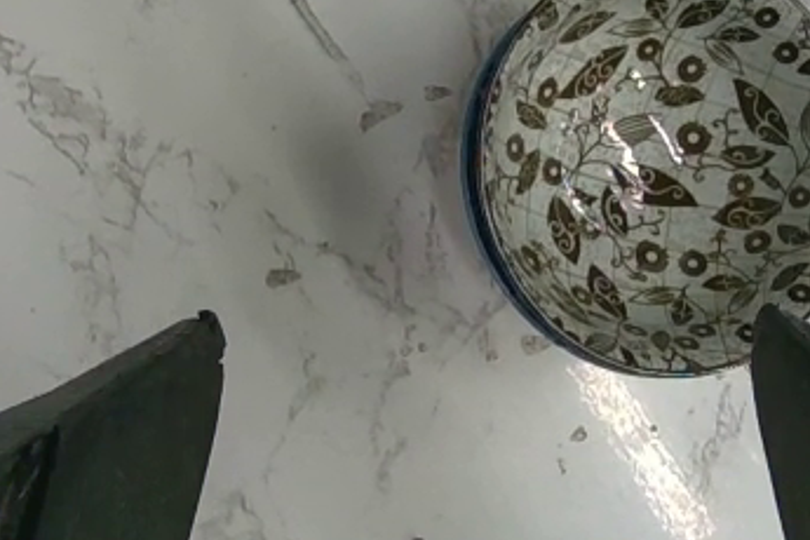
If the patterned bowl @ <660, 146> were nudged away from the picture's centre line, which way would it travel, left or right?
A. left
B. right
B

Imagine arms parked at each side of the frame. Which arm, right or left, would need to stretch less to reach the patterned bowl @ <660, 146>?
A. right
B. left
A

